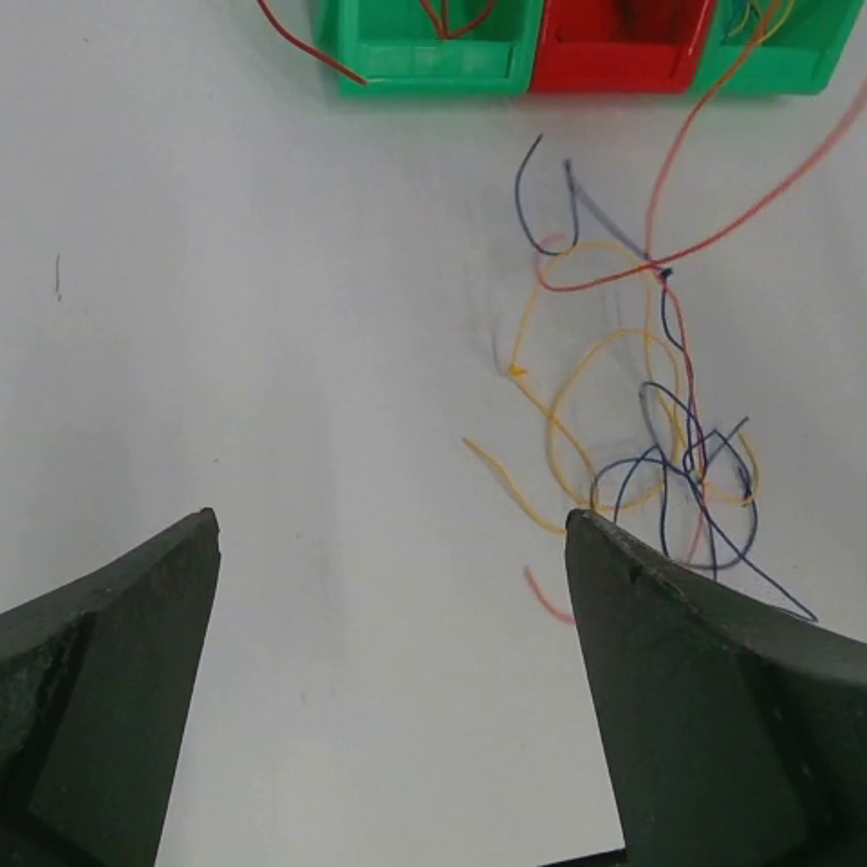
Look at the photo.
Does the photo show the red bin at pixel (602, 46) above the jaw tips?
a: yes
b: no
a

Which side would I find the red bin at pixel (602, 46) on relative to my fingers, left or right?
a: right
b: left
a

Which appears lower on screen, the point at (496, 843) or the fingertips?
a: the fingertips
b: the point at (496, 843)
b

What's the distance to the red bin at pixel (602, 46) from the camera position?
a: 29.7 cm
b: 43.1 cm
b

